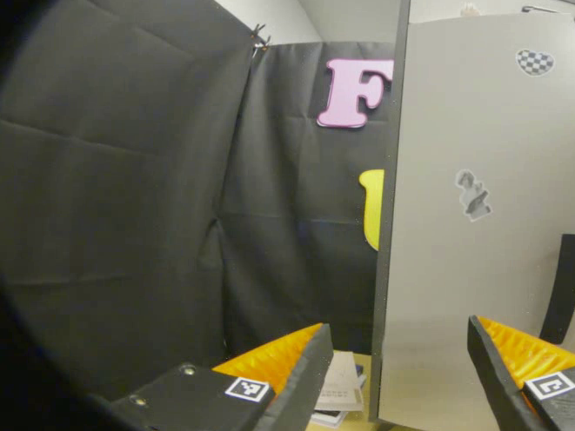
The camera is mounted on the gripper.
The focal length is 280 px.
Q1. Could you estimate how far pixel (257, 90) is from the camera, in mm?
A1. Approximately 1112 millimetres.

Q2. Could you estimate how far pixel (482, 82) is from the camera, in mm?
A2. Approximately 259 millimetres.

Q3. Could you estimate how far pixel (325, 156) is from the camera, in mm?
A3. Approximately 987 millimetres.

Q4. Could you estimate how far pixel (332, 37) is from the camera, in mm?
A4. Approximately 2415 millimetres.

